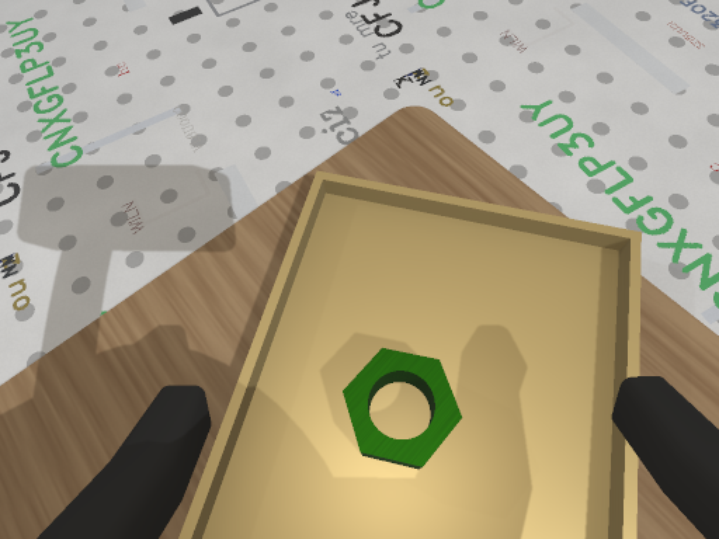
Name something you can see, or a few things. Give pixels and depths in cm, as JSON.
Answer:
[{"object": "nut", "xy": [416, 376], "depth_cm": 11.7}, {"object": "tray", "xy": [499, 344], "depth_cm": 13.2}]

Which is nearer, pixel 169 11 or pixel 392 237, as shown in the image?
pixel 392 237

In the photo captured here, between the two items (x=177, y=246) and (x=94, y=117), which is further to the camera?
(x=94, y=117)

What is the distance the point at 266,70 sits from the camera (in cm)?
19.0

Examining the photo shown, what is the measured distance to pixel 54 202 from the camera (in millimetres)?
167

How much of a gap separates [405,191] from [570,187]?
59 millimetres

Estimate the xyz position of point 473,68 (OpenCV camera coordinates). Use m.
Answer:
(0.046, -0.081, 0.185)

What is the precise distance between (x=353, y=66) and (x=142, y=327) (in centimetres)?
12.8

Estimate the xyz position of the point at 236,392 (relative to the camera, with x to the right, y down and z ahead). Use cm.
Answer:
(-3.2, 3.2, 12.2)

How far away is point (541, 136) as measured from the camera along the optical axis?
0.552ft

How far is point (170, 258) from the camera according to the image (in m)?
0.154

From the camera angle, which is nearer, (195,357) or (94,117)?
(195,357)

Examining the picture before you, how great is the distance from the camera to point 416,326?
13.5cm

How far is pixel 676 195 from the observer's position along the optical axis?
155 millimetres

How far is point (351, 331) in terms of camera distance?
13.5 cm

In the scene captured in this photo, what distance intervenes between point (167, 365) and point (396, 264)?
2.95 inches

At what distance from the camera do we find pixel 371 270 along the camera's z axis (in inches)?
5.66

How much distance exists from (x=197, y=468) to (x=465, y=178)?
0.122m
